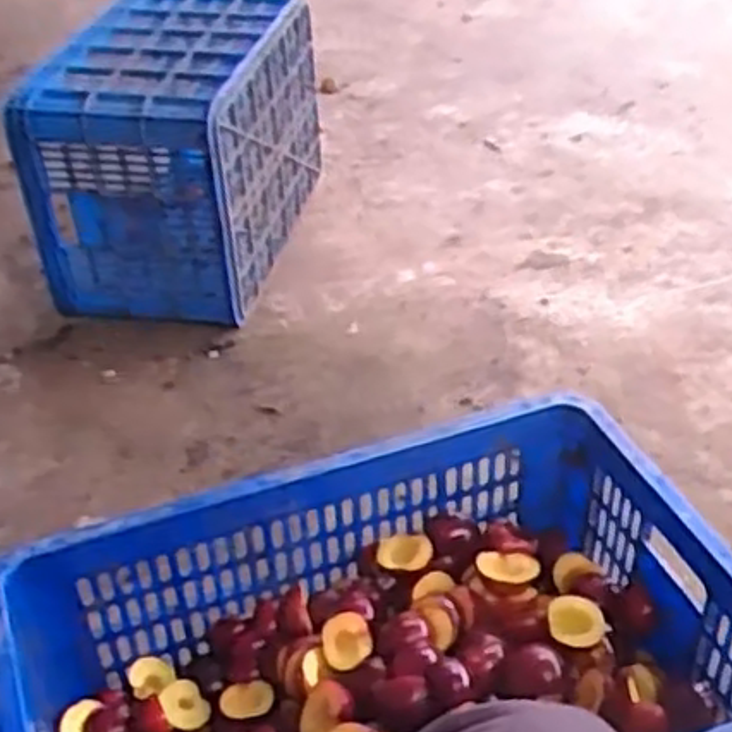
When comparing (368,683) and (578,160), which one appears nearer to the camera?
(368,683)

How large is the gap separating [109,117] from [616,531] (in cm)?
91.1

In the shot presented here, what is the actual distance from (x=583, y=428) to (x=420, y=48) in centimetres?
187.1

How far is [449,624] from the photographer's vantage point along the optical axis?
863 mm

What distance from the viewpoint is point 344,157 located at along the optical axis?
209.7 cm

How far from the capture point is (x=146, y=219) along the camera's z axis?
1.522m

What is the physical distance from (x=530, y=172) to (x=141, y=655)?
1.315 m

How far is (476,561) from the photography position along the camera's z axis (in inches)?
35.69

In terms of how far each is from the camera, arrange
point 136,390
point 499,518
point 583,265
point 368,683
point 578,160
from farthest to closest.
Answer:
point 578,160 > point 583,265 > point 136,390 > point 499,518 > point 368,683

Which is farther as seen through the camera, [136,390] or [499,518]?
[136,390]

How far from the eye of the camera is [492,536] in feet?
3.089

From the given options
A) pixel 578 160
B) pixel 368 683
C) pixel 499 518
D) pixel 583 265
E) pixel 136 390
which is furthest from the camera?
pixel 578 160

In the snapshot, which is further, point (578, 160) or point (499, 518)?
point (578, 160)

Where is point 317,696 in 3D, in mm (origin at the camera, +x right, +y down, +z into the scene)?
(-39, 260, 816)

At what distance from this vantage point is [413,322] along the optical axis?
1.579 meters

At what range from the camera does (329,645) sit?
0.866 m

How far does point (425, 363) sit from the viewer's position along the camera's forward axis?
4.945 ft

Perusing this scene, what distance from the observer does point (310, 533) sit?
3.012 ft

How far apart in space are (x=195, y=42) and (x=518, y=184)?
0.636m

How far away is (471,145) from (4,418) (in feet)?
3.591

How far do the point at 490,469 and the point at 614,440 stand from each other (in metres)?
0.118

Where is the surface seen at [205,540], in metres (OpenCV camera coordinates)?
(-0.133, 0.145, 0.868)

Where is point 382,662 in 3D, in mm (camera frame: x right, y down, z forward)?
(13, 240, 842)
